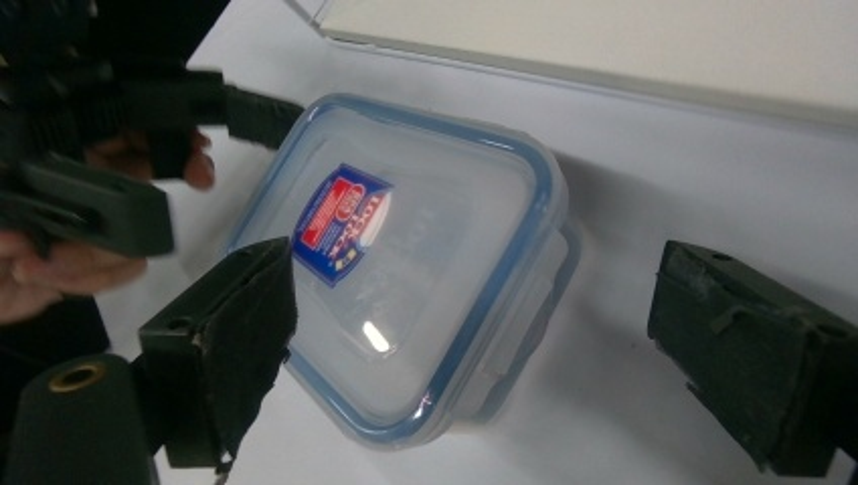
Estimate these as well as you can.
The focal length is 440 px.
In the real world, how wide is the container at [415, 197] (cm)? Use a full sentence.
From the image, the width of the container at [415, 197] is estimated at 12.1 cm.
